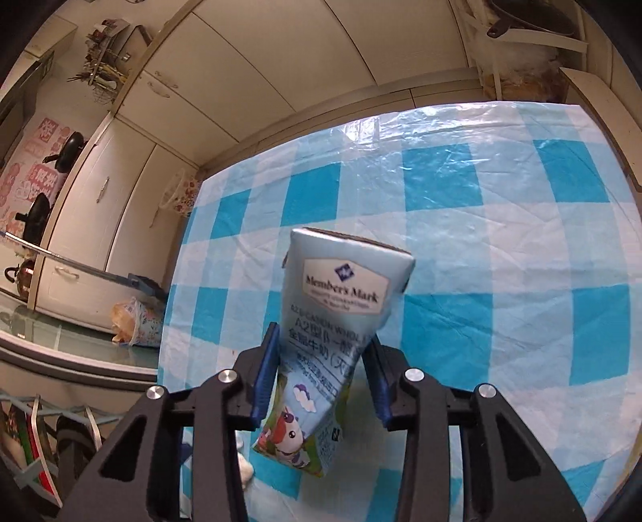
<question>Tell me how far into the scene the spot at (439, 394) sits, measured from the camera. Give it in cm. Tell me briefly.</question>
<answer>The spot at (439, 394) sits 6.5 centimeters from the camera.</answer>
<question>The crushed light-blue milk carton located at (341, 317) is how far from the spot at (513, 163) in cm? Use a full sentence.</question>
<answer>The crushed light-blue milk carton located at (341, 317) lies at a distance from the spot at (513, 163) of about 16.6 centimeters.</answer>
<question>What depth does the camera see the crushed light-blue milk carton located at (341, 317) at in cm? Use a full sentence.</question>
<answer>Along the camera's viewing axis, the crushed light-blue milk carton located at (341, 317) is 8.0 centimeters out.</answer>
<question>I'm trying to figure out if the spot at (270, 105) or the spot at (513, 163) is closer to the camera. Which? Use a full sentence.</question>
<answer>Weighing the spot at (270, 105) against the spot at (513, 163) for camera distance, the nearer is the spot at (513, 163).</answer>
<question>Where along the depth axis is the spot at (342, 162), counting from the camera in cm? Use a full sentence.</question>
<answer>The camera sees the spot at (342, 162) at a depth of 20.4 centimeters.</answer>
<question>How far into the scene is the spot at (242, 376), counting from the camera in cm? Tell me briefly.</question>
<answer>The spot at (242, 376) sits 8.0 centimeters from the camera.</answer>
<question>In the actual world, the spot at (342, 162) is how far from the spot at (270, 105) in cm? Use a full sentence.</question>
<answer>The segment joining the spot at (342, 162) and the spot at (270, 105) has a length of 93.9 centimeters.</answer>
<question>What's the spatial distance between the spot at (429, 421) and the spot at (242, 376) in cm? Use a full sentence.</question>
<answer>The distance from the spot at (429, 421) to the spot at (242, 376) is 6.4 centimeters.</answer>
